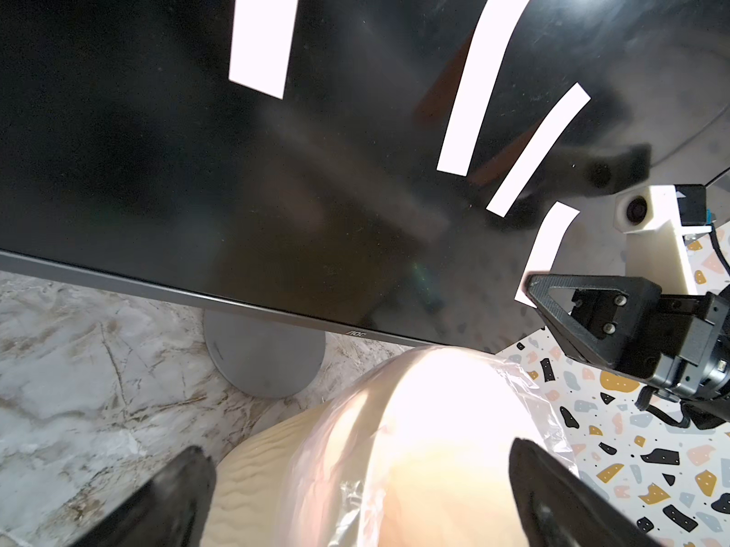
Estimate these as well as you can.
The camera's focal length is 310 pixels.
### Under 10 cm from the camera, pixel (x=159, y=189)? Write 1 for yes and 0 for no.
0

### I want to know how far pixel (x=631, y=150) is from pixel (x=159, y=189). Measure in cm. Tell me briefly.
Roughly 31.1 cm in a straight line.

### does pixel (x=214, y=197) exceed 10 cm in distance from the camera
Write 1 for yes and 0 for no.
1

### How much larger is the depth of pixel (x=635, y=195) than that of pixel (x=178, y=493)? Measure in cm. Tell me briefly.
Approximately 16.7 cm.

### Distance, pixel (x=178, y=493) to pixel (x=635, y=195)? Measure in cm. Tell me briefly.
32.7 cm

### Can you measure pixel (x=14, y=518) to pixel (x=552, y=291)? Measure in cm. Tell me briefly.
Roughly 46.9 cm in a straight line.

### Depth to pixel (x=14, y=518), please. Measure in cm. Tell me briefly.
Its depth is about 24.2 cm.

